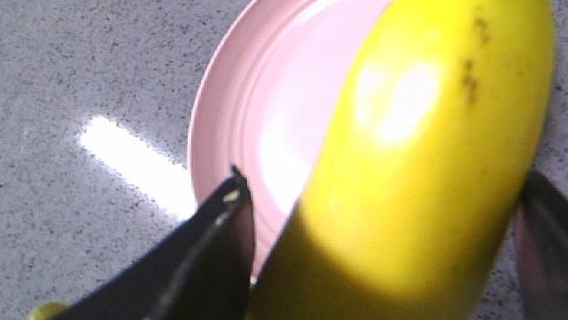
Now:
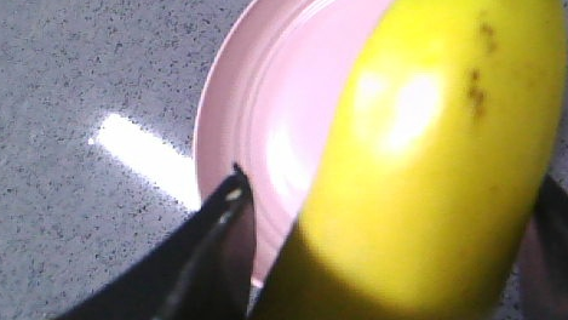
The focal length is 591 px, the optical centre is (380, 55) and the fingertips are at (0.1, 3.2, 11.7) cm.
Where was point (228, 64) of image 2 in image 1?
[223, 65]
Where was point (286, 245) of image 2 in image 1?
[286, 229]
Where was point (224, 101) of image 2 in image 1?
[219, 100]
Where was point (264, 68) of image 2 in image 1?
[259, 69]
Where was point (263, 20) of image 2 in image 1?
[259, 22]
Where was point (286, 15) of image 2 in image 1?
[282, 18]
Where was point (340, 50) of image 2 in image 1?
[335, 53]
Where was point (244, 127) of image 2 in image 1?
[238, 126]
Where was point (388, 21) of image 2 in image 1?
[392, 15]
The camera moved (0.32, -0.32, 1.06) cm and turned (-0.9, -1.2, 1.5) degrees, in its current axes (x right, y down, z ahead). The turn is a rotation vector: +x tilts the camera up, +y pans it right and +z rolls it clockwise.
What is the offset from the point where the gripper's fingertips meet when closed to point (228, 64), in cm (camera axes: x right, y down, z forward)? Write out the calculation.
Match in image 1: (223, 65)
Lens distortion: small
Without the rotation = (223, 65) rotated by (0.9, 1.2, -1.5) degrees = (236, 60)
Parallax in x = 236 - 228 = 8 px, too small to triangulate
Depth ≈ 35.9 cm
Right of the camera = (x - centre x) · depth / focal length = (228 - 380) · 35.9 / 591 = -9.2 cm
Down from the camera = (y - centre y) · depth / focal length = (64 - 55) · 35.9 / 591 = 0.5 cm
From the fingertips = (right, down, depth) - fingertips = (-9.2, 0.5, 35.9) - (0.1, 3.2, 11.7) = (-9.3, -2.7, 24.2) cm
Between the fingers? no
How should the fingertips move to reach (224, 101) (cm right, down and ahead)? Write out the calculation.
Match in image 1: (219, 100)
Lens distortion: small
Without the rotation = (219, 100) rotated by (0.9, 1.2, -1.5) degrees = (233, 94)
Parallax in x = 233 - 224 = 9 px, too small to triangulate
Depth ≈ 35.1 cm
Right of the camera = (x - centre x) · depth / focal length = (224 - 380) · 35.1 / 591 = -9.3 cm
Down from the camera = (y - centre y) · depth / focal length = (101 - 55) · 35.1 / 591 = 2.7 cm
From the fingertips = (right, down, depth) - fingertips = (-9.3, 2.7, 35.1) - (0.1, 3.2, 11.7) = (-9.4, -0.5, 23.4) cm
Between the fingers? no
